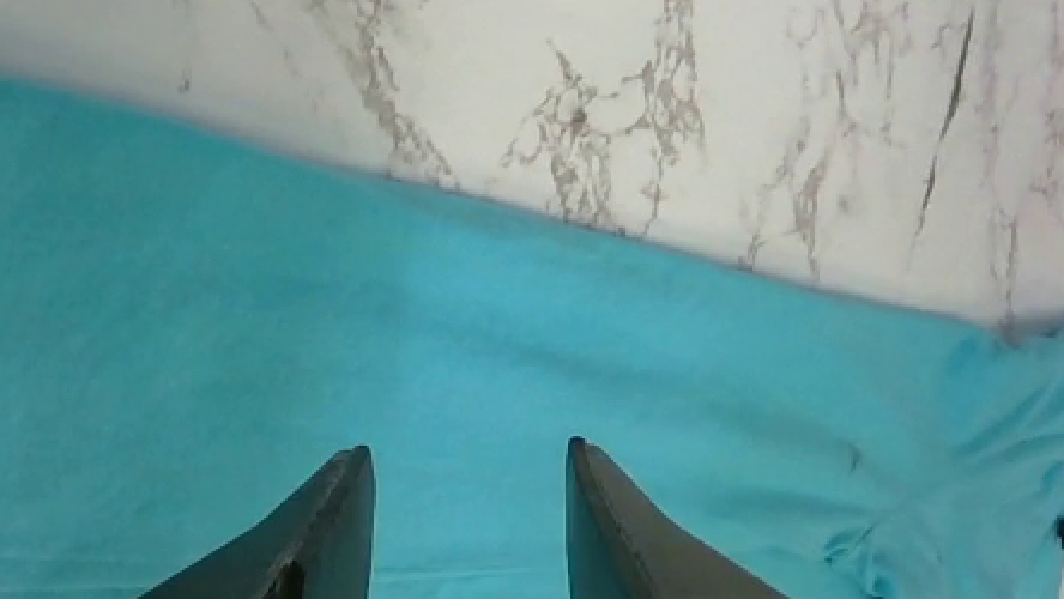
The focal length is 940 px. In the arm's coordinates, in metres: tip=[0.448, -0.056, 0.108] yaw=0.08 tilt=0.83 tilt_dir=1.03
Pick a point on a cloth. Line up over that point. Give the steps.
Cloth: pixel (32, 336)
Going straight down, the gripper lands at: (253, 352)
Error right in the image: about -0.048 m
Error up in the image: about 0.010 m
Image right, in the arm's axes = (cos(yaw), sin(yaw)) = (cos(0.08), sin(0.08)) = (0.997, 0.080)
Image up, in the arm's axes = (-sin(yaw), cos(yaw)) = (-0.080, 0.997)
Move = error right * image right + error up * image up = -0.048 * (0.997, 0.080) + 0.010 * (-0.080, 0.997) = (-0.049, 0.006) m
Target = tip + move = (0.448, -0.056) + (-0.049, 0.006) = (0.399, -0.050) m
Length of the move = sqrt((-0.049)^2 + 0.006^2) = 0.049 m
Lined up already (within 0.02 m)? 0.049 >= 0.02, so no
